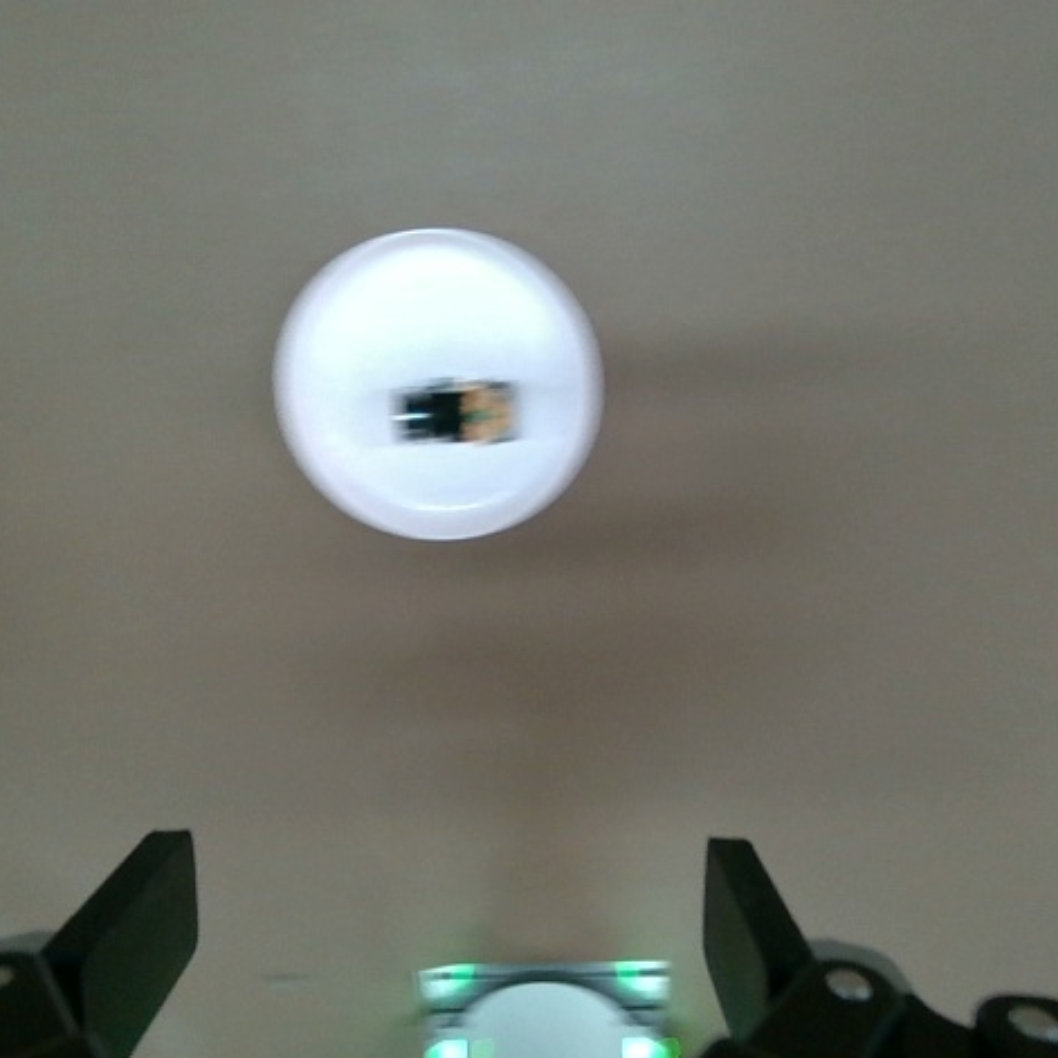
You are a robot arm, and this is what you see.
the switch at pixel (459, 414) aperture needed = 3.4 centimetres.
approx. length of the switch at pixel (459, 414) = 6.7 centimetres.
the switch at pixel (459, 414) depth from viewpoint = 50.1 centimetres.
